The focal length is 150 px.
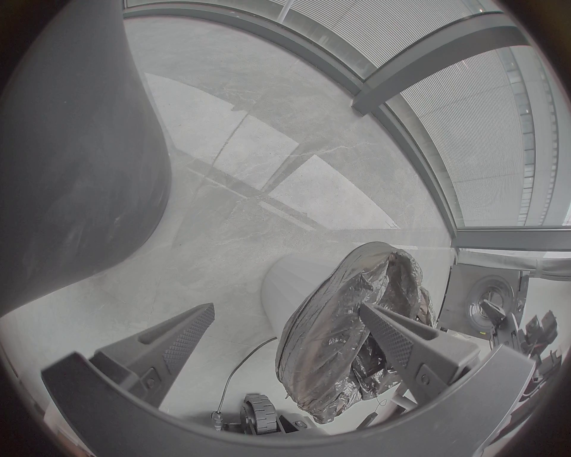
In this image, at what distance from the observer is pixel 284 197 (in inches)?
14.37

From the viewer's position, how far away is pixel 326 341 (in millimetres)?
92

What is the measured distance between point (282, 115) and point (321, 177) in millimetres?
200

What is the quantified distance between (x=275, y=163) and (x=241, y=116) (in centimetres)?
14.8

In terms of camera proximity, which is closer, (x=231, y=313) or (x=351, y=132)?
(x=231, y=313)

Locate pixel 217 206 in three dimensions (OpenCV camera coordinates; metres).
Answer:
(-0.142, -0.046, 0.306)

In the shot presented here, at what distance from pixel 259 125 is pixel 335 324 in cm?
41.6

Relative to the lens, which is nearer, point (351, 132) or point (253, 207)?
point (253, 207)

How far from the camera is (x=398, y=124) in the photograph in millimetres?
525

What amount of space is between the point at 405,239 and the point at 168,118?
0.924 meters

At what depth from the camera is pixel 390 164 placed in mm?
551

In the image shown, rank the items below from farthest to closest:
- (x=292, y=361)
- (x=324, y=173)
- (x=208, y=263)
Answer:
(x=324, y=173) > (x=208, y=263) > (x=292, y=361)

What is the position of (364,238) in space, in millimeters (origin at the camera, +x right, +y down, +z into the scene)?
(259, 31, 472)

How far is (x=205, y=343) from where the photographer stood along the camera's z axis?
11.16 inches

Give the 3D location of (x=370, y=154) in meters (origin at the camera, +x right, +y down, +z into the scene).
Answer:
(0.317, -0.275, 0.498)

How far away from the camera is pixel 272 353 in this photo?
0.344m

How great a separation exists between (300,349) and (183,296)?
0.950 ft

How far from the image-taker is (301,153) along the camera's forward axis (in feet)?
1.255

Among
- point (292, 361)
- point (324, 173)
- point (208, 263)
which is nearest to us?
point (292, 361)

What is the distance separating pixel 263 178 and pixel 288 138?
0.438ft

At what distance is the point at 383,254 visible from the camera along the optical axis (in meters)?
0.105

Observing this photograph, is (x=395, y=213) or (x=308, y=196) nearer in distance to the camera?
(x=308, y=196)

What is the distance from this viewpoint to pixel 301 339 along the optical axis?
105 mm
